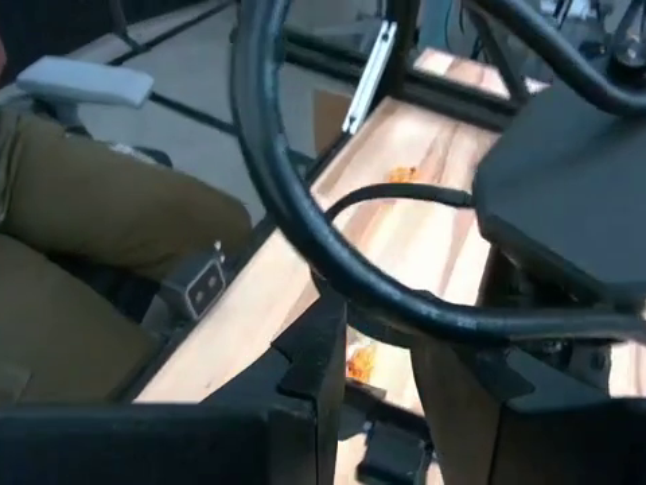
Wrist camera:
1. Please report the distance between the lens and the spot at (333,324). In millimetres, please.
84 mm.
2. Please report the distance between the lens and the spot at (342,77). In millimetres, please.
674 mm.
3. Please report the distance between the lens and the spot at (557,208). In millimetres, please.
111 mm.
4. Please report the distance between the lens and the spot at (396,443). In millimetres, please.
185 mm.
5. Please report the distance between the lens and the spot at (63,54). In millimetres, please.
2196 mm.
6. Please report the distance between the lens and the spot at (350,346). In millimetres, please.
371 mm.
